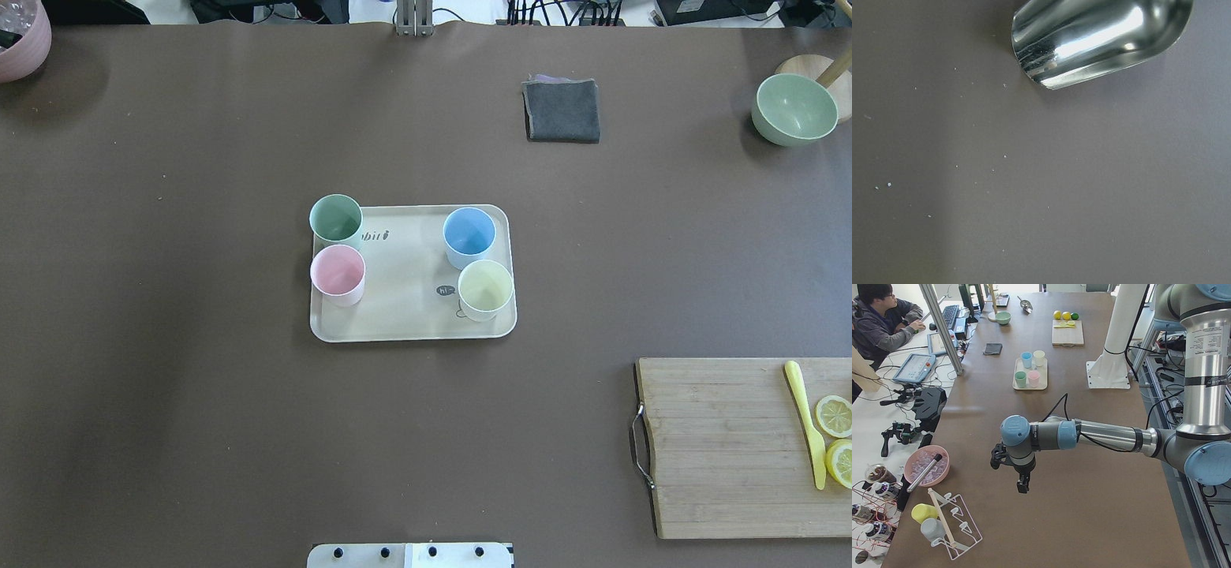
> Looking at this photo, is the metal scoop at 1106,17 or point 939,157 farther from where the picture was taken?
point 939,157
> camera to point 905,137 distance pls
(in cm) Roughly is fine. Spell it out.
thirty centimetres
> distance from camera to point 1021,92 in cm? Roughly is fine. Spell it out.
thirty-one centimetres
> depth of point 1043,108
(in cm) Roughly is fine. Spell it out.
thirty-one centimetres
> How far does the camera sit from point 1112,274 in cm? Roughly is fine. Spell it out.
thirty-four centimetres
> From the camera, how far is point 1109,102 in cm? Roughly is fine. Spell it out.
thirty-two centimetres
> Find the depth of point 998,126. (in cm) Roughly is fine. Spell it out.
thirty-one centimetres
